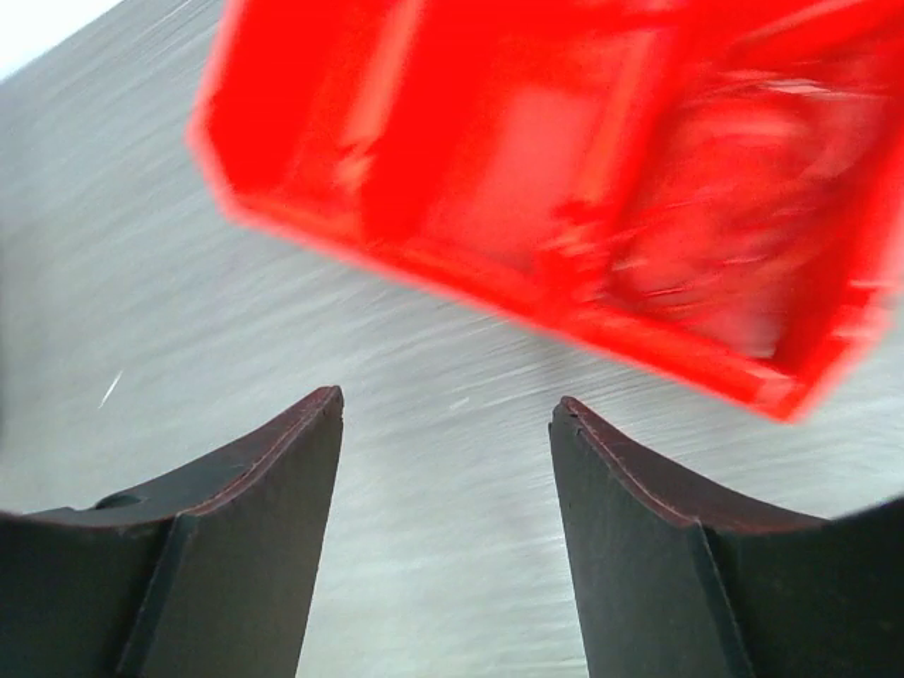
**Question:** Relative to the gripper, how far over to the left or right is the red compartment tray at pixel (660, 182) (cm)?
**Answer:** 11.5 centimetres right

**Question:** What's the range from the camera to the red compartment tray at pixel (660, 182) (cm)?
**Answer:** 30.1 centimetres

